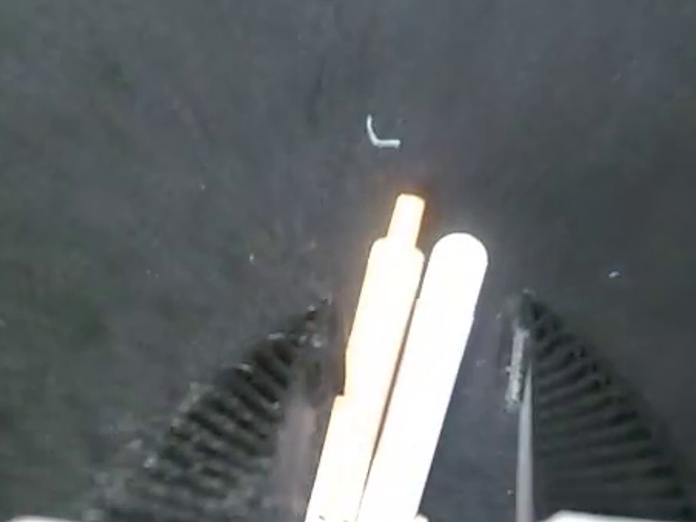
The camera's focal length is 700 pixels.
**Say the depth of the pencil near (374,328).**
around 0.144 meters

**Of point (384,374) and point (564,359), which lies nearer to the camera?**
point (564,359)

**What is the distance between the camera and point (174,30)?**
around 0.135 meters

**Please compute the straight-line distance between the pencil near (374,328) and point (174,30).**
around 0.070 meters

